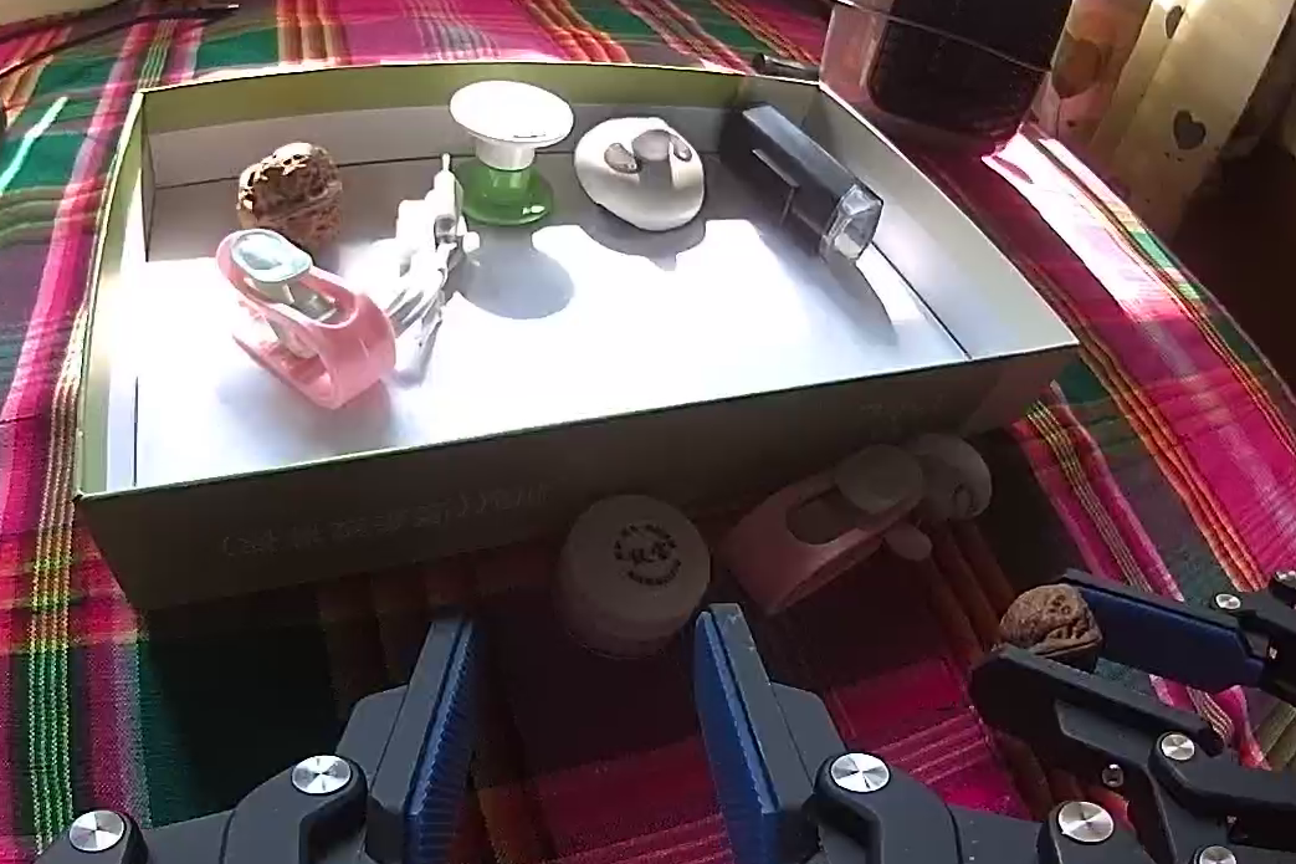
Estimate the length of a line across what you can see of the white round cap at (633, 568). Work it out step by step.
Physical span ≈ 3.0 cm
Endpoints: (584, 642), (674, 507)
Span in pixels = √((674 − 584)² + (642 − 507)²) = 162 px
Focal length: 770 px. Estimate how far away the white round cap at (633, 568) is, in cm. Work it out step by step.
Depth = focal length × physical span / span in pixels = 770 × 3.0 / 162 = 14.3 cm
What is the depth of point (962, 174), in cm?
33.3
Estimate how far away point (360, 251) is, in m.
0.198
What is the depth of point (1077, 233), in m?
0.333
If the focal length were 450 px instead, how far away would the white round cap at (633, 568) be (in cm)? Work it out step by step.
Depth = focal length × physical span / span in pixels = 450 × 3.0 / 162 = 8.3 cm
